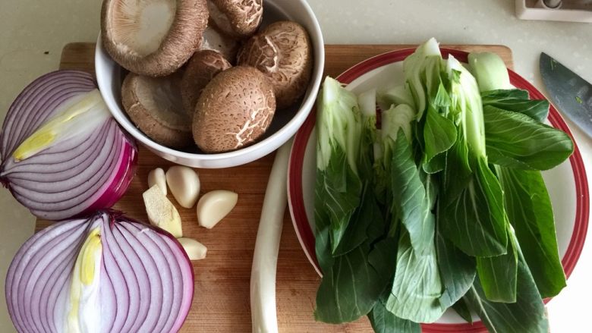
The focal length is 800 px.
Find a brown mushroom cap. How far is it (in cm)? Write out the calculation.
Pixel: (281, 59)
Endpoints: (267, 26), (297, 98)
Apparent size = sqrt((297 - 267)**2 + (98 - 26)**2) = 78 px
True size ~ 4.5 cm
Distance from the camera = focal length * true size / apparent size = 800 * 4.5 / 78 = 46.2 cm
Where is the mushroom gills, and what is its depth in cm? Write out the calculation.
Pixel: (158, 108)
Endpoints: (129, 73), (187, 145)
Apparent size = sqrt((187 - 129)**2 + (145 - 73)**2) = 92 px
True size ~ 5.2 cm
Distance from the camera = focal length * true size / apparent size = 800 * 5.2 / 92 = 45.2 cm
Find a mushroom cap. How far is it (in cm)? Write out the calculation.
Pixel: (233, 110)
Endpoints: (201, 149), (262, 74)
Apparent size = sqrt((262 - 201)**2 + (149 - 74)**2) = 97 px
True size ~ 5.1 cm
Distance from the camera = focal length * true size / apparent size = 800 * 5.1 / 97 = 42.1 cm
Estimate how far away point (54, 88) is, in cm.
48.6
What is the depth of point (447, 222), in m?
0.424
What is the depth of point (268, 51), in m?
0.448
